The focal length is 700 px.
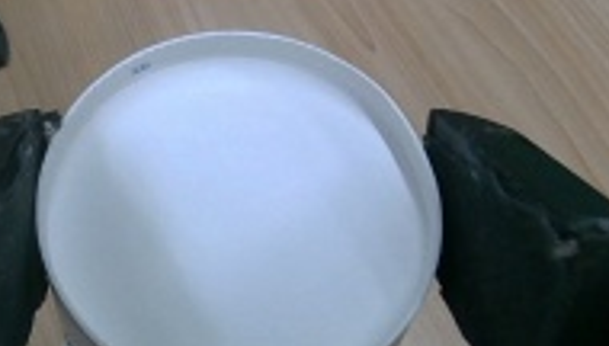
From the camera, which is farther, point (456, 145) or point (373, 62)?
point (373, 62)

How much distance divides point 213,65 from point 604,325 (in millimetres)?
57

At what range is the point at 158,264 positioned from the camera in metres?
0.085

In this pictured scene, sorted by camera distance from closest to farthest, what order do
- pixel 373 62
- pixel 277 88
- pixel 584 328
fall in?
pixel 584 328, pixel 277 88, pixel 373 62

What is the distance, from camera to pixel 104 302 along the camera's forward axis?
0.268 ft

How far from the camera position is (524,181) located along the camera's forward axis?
0.278ft

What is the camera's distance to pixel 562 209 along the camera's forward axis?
79mm

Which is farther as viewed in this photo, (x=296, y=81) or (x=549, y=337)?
(x=296, y=81)

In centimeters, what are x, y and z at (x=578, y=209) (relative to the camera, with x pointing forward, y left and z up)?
(7.9, -2.8, -0.4)

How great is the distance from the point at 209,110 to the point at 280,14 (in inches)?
10.14

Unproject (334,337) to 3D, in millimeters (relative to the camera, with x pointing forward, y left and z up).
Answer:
(85, -3, -19)

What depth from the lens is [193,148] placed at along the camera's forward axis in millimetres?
92

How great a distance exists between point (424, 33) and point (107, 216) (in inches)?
11.18

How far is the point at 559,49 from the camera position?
1.155ft

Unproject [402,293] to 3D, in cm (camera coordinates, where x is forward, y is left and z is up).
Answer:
(8.8, -1.1, -1.4)

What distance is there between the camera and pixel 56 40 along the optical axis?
0.322 metres

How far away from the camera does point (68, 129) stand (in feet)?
0.291

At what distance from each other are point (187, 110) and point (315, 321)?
0.033 meters

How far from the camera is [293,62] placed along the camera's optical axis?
4.01 inches

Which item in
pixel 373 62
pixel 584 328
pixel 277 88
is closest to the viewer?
pixel 584 328
